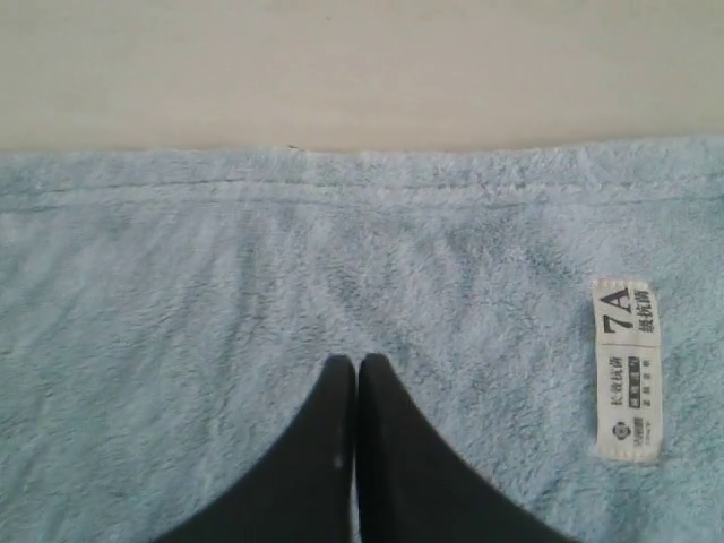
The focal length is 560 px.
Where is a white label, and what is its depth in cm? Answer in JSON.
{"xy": [625, 369], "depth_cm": 18.7}
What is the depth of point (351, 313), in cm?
20.7
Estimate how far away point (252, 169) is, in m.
0.227
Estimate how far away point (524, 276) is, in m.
0.199
